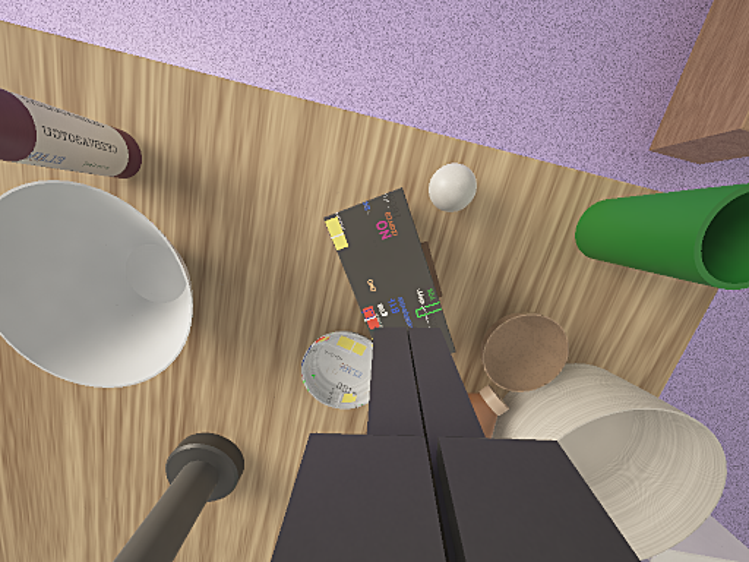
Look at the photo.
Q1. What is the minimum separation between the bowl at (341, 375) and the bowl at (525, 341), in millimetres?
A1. 100

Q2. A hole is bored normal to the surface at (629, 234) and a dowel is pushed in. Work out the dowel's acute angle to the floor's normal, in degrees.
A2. 88

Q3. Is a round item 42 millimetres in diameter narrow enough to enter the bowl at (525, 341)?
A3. Yep

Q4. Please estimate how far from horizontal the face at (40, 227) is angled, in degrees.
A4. 55

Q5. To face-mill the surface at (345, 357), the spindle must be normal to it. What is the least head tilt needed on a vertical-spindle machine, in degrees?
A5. 0

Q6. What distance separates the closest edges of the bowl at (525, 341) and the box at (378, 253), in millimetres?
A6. 54

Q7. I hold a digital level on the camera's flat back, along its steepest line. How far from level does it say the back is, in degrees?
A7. 14

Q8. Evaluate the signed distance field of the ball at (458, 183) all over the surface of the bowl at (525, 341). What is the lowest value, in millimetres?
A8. 119

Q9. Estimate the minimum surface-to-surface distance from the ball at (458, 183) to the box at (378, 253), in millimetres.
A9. 32

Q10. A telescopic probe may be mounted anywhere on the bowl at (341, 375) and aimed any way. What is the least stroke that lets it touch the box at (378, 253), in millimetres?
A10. 12

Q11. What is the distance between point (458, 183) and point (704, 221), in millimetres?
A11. 157

